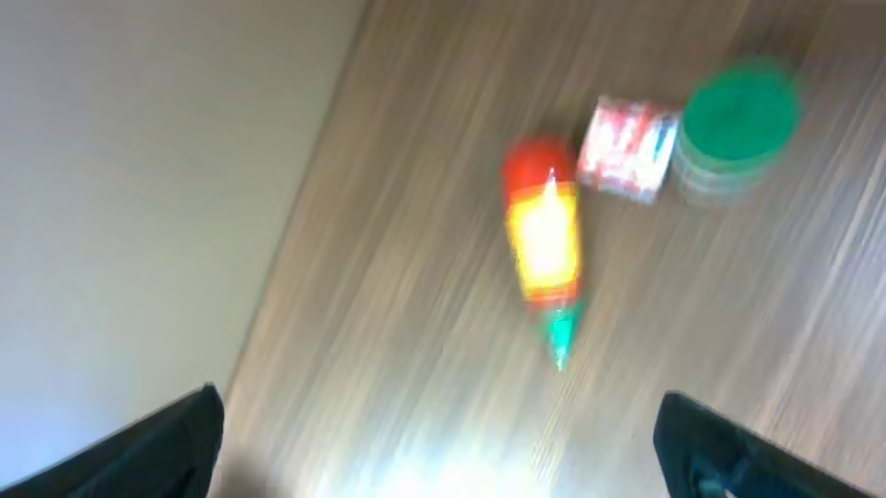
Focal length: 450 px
Question: Checking alignment with the small red-and-white packet: does the arm go left or right?
Answer: Right.

Question: What lateral offset separates the green-lidded tub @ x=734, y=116 from the gripper's fingertips? (in meters)
Answer: 0.197 m right.

Question: How far does the TCP still need to travel forward to reach the level of the small red-and-white packet? (in meters)
Answer: 0.315 m.

Question: My hand camera: how far up or down to the green-lidded tub from my aim? (in meters)
Answer: 0.027 m up.

